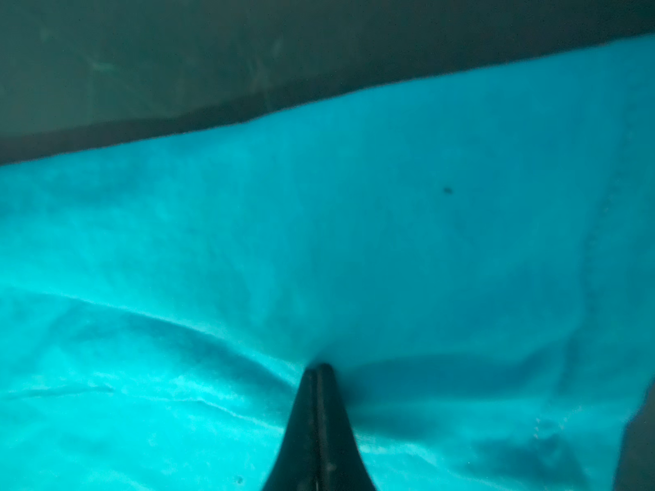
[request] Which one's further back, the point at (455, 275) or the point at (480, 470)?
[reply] the point at (480, 470)
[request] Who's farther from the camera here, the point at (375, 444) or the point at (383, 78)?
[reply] the point at (375, 444)
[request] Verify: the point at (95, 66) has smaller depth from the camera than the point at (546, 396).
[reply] yes
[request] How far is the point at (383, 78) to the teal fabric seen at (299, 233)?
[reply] 4.2 centimeters
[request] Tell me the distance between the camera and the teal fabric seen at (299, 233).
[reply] 7.8 centimeters
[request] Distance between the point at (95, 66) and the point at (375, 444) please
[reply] 13.9 centimeters
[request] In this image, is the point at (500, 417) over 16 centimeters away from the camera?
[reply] no
